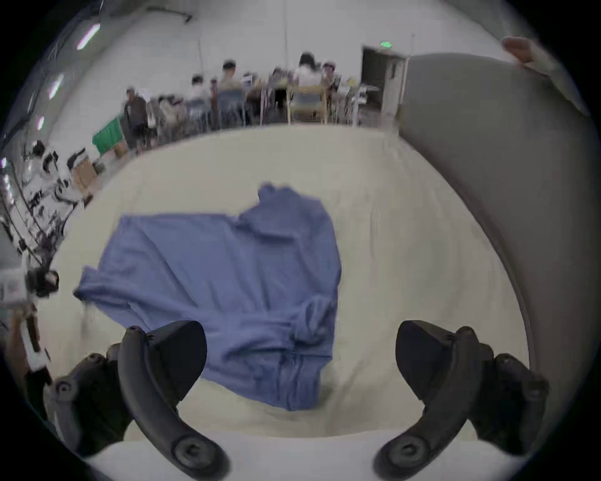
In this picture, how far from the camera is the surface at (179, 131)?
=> 274.6cm, roughly.
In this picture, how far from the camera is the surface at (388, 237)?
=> 33.0cm, roughly.
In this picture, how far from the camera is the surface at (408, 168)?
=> 53.5cm, roughly.
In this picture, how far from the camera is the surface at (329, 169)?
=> 50.2cm, roughly.
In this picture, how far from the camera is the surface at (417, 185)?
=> 46.1cm, roughly.
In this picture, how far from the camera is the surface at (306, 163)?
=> 52.4cm, roughly.
